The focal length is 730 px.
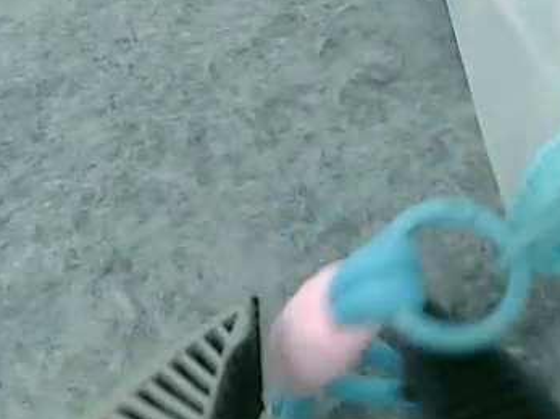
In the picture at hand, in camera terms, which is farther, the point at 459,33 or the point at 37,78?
the point at 37,78

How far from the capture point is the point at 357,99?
26.1cm

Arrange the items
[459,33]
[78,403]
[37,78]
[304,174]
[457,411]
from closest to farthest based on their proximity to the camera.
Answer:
1. [457,411]
2. [78,403]
3. [304,174]
4. [459,33]
5. [37,78]

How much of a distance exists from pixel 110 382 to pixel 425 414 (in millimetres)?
137

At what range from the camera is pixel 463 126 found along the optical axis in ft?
0.800

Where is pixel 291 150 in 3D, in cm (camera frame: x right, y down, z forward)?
(0.4, -2.0, 25.2)

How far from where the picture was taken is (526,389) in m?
0.098

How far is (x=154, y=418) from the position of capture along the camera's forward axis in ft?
0.322

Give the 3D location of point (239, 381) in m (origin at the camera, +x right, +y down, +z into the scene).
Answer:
(-0.006, 0.026, 0.111)

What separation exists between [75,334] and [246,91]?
0.107 m

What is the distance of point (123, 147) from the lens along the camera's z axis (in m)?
0.269

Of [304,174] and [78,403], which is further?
[304,174]

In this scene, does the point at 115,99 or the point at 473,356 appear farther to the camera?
the point at 115,99

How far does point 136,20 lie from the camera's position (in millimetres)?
312

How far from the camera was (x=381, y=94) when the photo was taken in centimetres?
26.1

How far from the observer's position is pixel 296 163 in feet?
0.815

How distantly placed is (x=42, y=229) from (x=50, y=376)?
2.18 inches

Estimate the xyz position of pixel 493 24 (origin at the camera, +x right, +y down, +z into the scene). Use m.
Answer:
(0.076, -0.066, 0.253)

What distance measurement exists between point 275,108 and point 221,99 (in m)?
0.022

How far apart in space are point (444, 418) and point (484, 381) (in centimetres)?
1.1

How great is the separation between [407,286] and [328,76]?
0.573 feet

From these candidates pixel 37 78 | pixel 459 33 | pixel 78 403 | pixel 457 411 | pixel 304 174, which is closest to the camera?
pixel 457 411

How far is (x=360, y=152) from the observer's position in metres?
0.246
